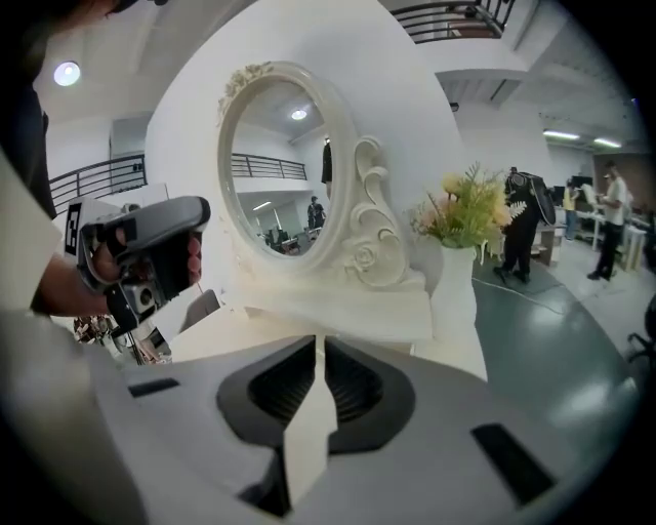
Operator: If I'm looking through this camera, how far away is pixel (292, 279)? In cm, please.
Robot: 48.3 centimetres
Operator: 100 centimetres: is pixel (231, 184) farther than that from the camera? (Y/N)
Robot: N
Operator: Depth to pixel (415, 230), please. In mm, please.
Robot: 272 millimetres
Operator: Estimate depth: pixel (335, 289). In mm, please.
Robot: 416 millimetres
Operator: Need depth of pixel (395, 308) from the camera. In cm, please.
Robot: 28.4 centimetres
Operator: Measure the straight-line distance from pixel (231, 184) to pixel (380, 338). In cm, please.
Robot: 68.1 centimetres
